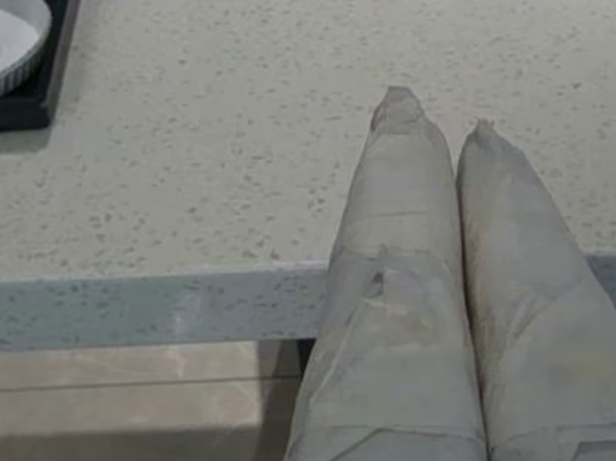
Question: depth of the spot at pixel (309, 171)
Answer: Around 14.3 inches.

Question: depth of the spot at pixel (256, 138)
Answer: Around 14.9 inches.

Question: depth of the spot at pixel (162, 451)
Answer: Around 52.4 inches.

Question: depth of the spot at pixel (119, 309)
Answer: Around 13.3 inches.

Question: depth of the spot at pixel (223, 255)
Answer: Around 13.1 inches.

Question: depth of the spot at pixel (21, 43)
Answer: Around 15.9 inches.

